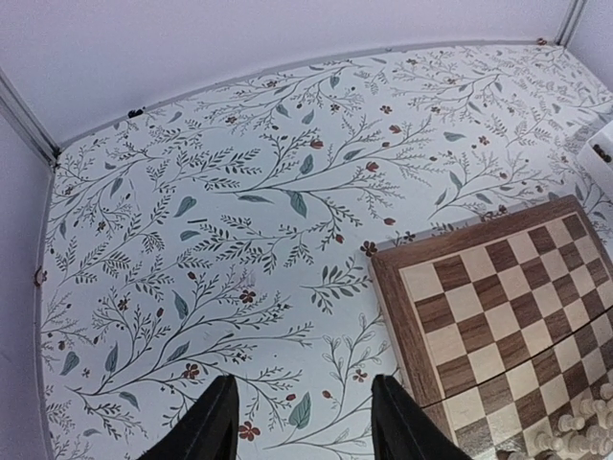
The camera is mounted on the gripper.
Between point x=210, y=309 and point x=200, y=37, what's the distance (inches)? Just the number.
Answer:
15.1
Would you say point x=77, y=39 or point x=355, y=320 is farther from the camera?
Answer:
point x=77, y=39
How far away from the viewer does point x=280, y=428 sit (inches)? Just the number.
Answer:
9.5
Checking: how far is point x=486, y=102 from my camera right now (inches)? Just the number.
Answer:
16.8
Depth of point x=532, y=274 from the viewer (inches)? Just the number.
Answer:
10.6
